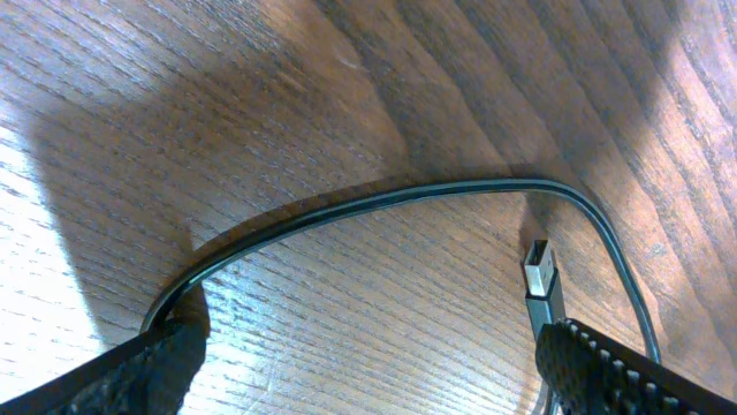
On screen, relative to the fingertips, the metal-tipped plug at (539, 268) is higher.
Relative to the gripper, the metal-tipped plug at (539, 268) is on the right.
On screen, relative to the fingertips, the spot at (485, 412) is lower.
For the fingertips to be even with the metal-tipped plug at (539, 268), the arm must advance 18 mm.
